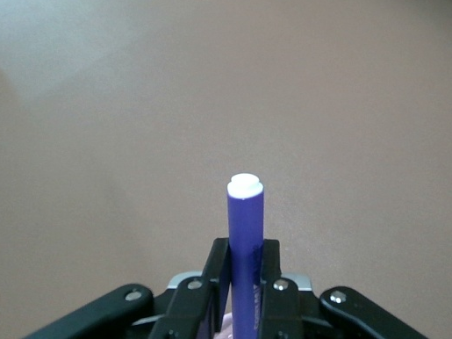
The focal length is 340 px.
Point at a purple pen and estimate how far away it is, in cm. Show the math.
Position in the image: (245, 190)
Edges: (232, 256), (261, 256)
Apparent size = 261 - 232 = 29 px
Actual size: about 1.3 cm
Depth = focal length * actual size / apparent size = 340 * 1.3 / 29 = 15.2 cm
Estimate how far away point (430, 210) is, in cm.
31.4
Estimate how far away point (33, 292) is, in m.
0.280
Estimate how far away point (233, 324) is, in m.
0.164
